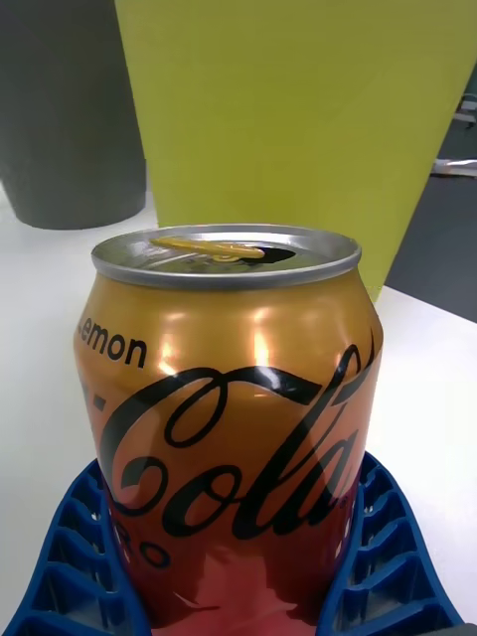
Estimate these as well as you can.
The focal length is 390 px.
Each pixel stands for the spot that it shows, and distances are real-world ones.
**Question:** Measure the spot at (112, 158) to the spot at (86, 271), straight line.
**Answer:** 5.2 in

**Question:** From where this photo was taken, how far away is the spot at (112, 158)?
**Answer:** 16.3 in

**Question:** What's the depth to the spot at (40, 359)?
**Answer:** 10.9 in

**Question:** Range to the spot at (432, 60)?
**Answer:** 6.4 in

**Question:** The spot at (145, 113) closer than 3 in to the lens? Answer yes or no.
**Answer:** no

